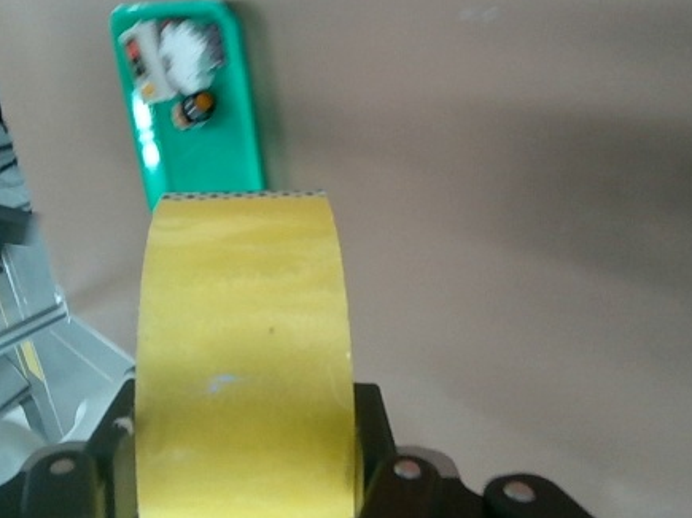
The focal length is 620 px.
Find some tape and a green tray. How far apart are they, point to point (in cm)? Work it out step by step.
Tape: at (245, 371), depth: about 14.0 cm
Green tray: at (213, 156), depth: about 82.4 cm
Offset across the image: about 13.2 cm
Depth offset = 82.4 - 14.0 = 68.4 cm
Total distance = sqrt(offset across the image^2 + depth offset^2) = sqrt(13.2^2 + 68.4^2) = 69.7 cm
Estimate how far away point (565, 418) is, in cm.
57.8
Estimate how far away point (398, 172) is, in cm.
61.9
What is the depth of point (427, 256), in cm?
63.1
